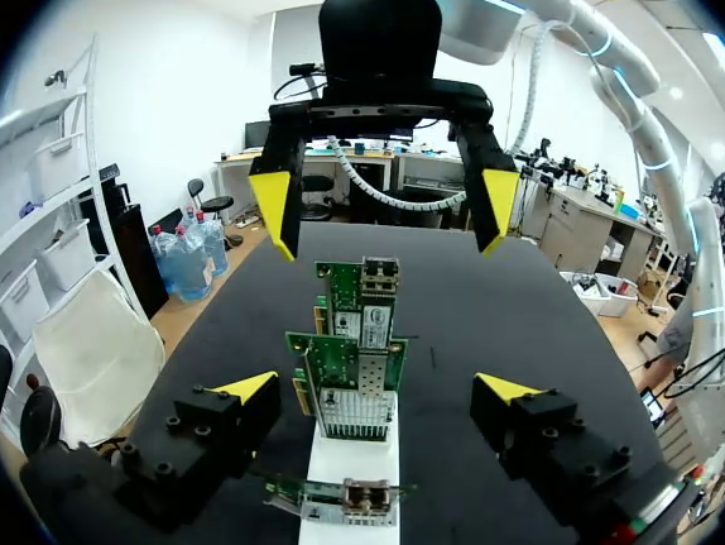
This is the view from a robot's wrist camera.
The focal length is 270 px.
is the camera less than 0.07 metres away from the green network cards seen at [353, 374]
no
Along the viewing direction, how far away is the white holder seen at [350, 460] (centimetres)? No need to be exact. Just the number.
19
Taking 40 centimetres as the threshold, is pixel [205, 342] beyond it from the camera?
no
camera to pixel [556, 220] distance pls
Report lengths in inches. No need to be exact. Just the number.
63
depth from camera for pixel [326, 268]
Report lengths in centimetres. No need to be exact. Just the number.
20
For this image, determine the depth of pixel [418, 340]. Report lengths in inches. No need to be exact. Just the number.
13
